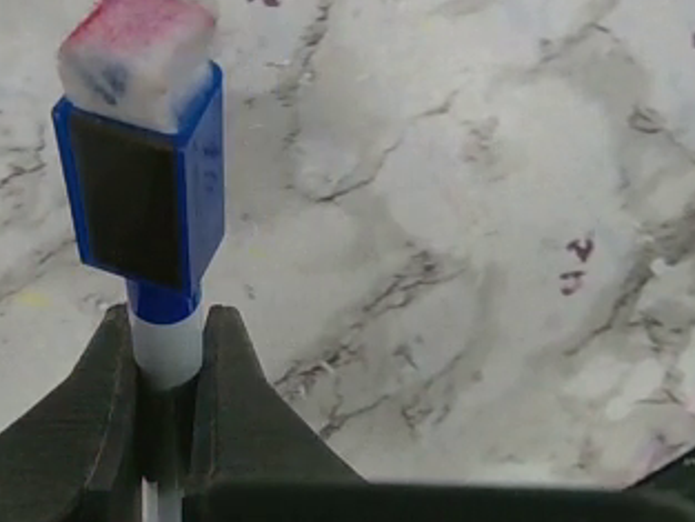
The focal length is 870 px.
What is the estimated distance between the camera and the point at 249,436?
0.09m

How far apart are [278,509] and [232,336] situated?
0.307 feet

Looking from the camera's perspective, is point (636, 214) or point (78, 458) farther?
point (636, 214)

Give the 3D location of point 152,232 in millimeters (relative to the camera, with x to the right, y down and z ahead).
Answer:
(-19, -3, 84)

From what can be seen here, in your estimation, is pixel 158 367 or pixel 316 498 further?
pixel 158 367

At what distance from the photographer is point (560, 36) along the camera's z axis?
276mm

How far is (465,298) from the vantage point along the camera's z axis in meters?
0.28

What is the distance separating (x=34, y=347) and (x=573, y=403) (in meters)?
0.18

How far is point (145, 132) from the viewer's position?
0.242ft

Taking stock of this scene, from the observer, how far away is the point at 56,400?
0.10m

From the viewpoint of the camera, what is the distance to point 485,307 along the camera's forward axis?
288mm

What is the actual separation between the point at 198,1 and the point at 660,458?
232 mm

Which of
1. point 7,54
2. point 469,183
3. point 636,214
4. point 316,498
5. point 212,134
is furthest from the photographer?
point 636,214

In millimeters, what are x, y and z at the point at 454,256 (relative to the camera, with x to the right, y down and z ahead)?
(32, -2, 279)

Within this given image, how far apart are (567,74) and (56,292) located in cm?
16.9

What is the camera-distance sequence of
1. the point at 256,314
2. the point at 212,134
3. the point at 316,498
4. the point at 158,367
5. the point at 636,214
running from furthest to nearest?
the point at 636,214
the point at 256,314
the point at 158,367
the point at 212,134
the point at 316,498

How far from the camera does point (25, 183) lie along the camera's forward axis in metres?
0.22

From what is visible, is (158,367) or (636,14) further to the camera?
(636,14)

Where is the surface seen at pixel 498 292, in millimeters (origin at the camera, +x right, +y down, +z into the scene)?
(47, 10, 289)

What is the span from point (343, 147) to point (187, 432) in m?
0.15

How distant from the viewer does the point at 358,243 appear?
0.865ft

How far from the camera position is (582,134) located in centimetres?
28.8

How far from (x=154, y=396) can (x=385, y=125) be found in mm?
160
